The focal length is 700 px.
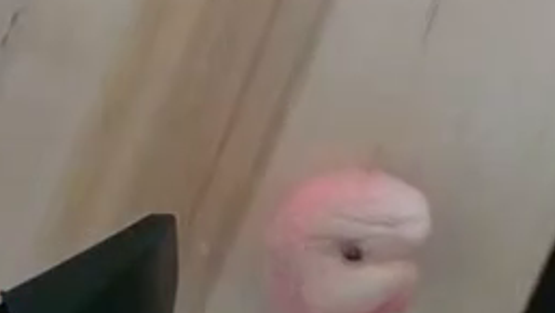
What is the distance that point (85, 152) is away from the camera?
0.496 ft

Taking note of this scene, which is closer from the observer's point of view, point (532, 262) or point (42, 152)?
point (42, 152)

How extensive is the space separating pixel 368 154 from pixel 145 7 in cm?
6.0

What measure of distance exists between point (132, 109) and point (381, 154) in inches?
2.27

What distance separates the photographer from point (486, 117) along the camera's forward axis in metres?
0.167

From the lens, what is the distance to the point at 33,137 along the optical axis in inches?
5.85

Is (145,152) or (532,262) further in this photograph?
(532,262)

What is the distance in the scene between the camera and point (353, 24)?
0.158 m

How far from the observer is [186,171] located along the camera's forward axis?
0.511ft

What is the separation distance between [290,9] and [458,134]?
0.166ft

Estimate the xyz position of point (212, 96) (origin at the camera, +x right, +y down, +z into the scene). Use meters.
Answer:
(-0.014, -0.013, 0.154)

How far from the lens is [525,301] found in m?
0.180

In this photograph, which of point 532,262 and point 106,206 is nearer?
point 106,206

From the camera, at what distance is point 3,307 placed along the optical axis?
7.6cm

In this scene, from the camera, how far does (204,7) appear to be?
0.150 metres

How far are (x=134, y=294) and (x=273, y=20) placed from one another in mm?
82

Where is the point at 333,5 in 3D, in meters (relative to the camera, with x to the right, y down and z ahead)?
(0.013, -0.034, 0.156)

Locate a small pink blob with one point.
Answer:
[353,247]
